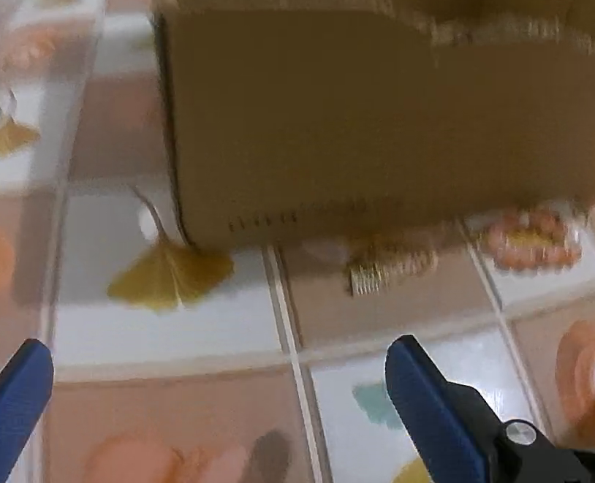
The range from the camera to the spot at (363, 272) is 19.6 centimeters.
The spot at (206, 84) appears at a camera distance of 12.0 centimeters.
The distance from the camera to the spot at (349, 120) is 14.5 centimeters.
Seen from the camera, the spot at (270, 260) lies at a depth of 19.3 centimeters.
From the viewpoint of this photo, the spot at (135, 84) is 25.6 centimeters away.
Measured from the camera, the spot at (159, 437) is 14.1 centimeters away.
The depth at the spot at (338, 340) is 17.5 centimeters.
